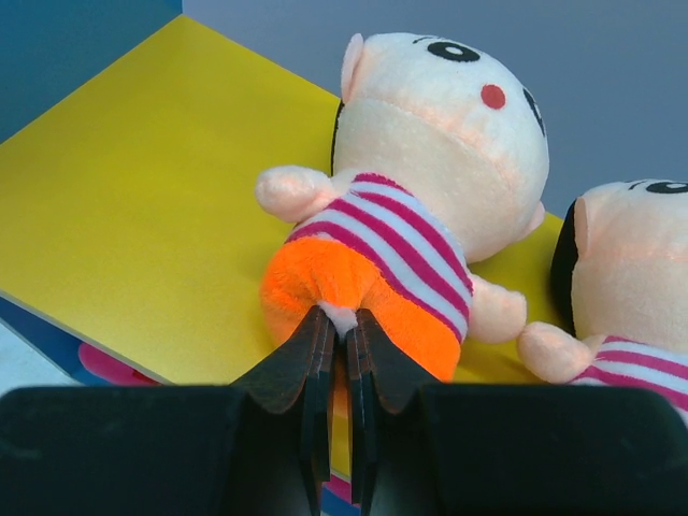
If a hand at the photo's centre reaches for the neighbour, does it go right or left?
Answer: right
Going to the neighbour after the toy, would the gripper head right or left?
Answer: right
